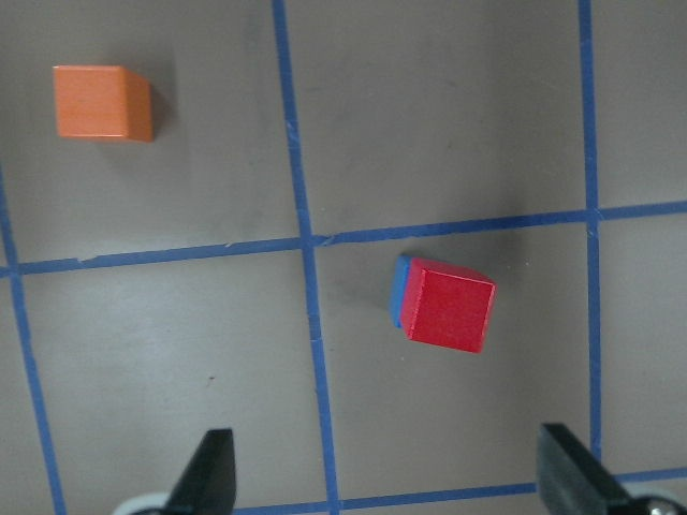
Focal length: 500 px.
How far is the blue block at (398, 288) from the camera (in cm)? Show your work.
Real size ~ 5.3 cm
Edge pixels: (393, 323), (404, 255)
Size in the image = sqrt((404 - 393)**2 + (323 - 255)**2) = 69 px
Distance = focal length * real size / size in the image = 500 * 5.3 / 69 = 38.4 cm
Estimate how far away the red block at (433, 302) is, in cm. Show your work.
Real size ~ 5.9 cm
Edge pixels: (404, 296), (489, 314)
Size in the image = sqrt((489 - 404)**2 + (314 - 296)**2) = 87 px
Distance = focal length * real size / size in the image = 500 * 5.9 / 87 = 33.9 cm
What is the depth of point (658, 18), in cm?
38.7
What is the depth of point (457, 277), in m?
0.322
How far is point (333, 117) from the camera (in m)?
0.396
